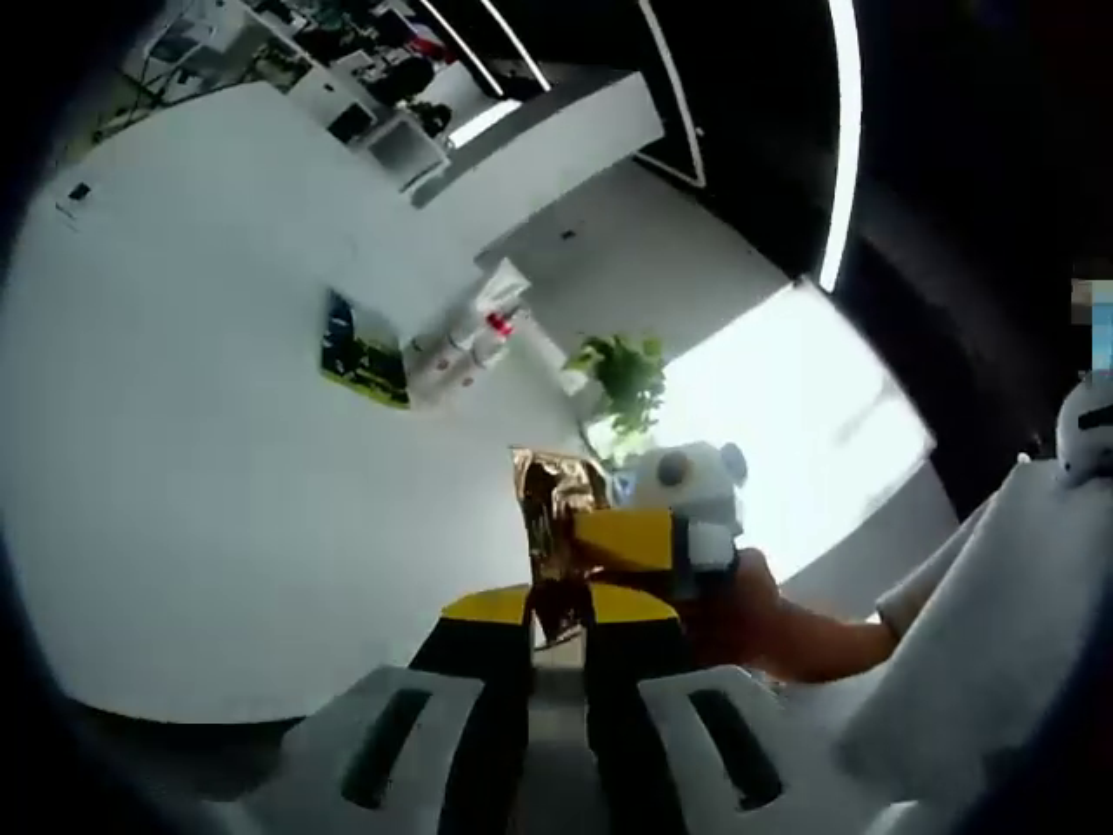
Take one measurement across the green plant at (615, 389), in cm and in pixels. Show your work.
Actual span ≈ 34.9 cm
Endpoints: (615, 334), (615, 432)
Span in the image = 432 - 334 = 98 px
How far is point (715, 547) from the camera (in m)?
0.159
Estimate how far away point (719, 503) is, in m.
0.219
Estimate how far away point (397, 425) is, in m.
0.357
